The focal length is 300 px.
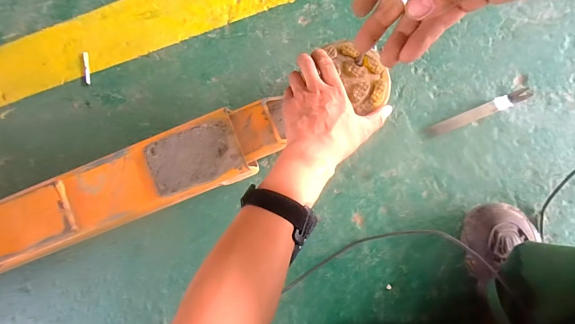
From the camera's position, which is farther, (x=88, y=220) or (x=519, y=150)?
(x=519, y=150)

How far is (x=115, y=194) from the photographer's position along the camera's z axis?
17.03 inches

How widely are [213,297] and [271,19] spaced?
1.593 feet

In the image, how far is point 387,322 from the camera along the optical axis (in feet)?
1.669

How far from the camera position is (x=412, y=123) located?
51.1 cm

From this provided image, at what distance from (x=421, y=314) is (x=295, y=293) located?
0.216 metres

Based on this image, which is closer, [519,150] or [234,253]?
[234,253]

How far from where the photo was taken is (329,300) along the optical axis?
1.690 ft

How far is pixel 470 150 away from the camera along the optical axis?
0.502 m

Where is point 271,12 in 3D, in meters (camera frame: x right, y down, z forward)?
(-0.030, -0.274, 0.542)

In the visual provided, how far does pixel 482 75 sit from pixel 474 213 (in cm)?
23.4

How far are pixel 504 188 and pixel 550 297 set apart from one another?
0.199 meters

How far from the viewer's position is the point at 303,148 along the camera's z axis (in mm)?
331

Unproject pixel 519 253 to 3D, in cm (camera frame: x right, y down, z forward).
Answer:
(30.8, 12.1, 39.2)

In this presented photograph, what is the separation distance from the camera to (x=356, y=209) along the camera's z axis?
0.514 metres

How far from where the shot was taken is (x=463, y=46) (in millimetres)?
509

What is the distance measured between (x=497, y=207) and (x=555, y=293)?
5.93 inches

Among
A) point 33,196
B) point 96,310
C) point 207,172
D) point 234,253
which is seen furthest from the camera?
point 96,310

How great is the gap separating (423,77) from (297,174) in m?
0.341

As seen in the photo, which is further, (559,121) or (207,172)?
(559,121)

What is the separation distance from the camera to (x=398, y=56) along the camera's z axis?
23.2cm

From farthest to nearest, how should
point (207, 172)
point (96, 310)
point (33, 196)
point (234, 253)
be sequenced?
point (96, 310) > point (33, 196) > point (207, 172) > point (234, 253)

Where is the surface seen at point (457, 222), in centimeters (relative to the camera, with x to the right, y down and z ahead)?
(28.4, 10.0, 49.5)
